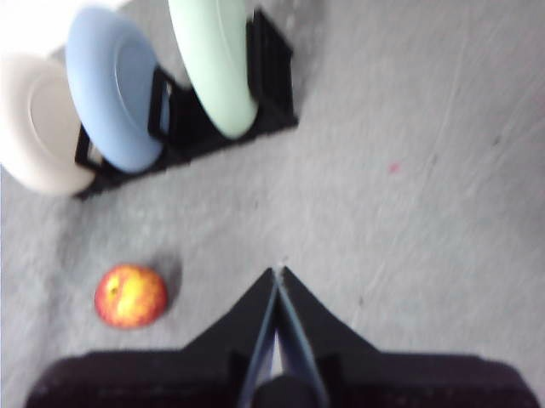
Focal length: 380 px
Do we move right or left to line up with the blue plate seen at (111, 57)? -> left
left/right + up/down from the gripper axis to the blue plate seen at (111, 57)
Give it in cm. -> 17.9 cm left, then 6.8 cm up
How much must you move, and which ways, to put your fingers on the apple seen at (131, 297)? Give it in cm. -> 15.9 cm left, then 17.5 cm down, then 23.7 cm forward
